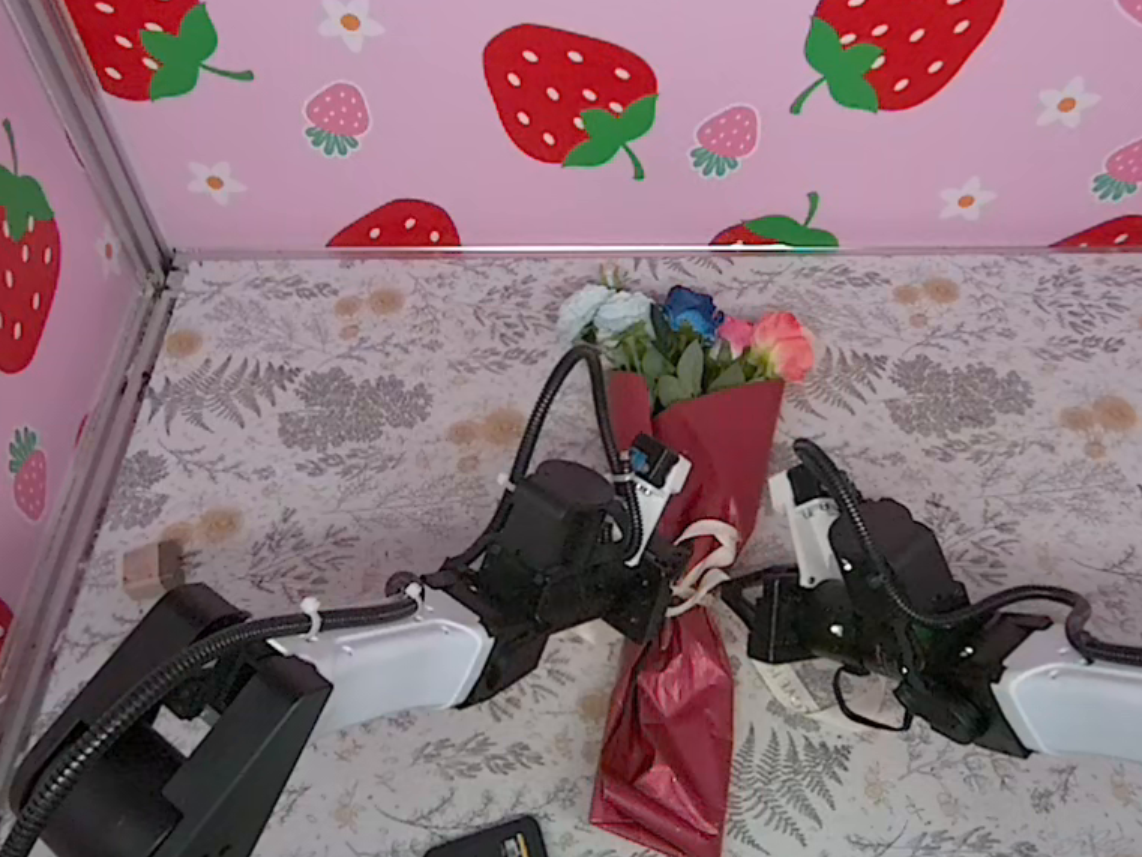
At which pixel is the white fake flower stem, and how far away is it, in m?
(610, 312), 1.105 m
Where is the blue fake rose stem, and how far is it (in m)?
(686, 308), 1.101 m
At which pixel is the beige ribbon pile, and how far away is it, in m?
(709, 580), 0.904 m
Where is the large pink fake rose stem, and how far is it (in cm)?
(793, 342), 110.7 cm
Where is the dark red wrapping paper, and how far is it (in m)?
(667, 785), 0.827 m
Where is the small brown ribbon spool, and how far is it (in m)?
(149, 571), 0.962 m
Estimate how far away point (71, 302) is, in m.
1.080
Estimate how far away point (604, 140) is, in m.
1.163
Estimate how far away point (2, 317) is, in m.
0.983
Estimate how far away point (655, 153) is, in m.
1.188
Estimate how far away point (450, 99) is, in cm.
113.4
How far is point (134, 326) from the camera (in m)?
1.244
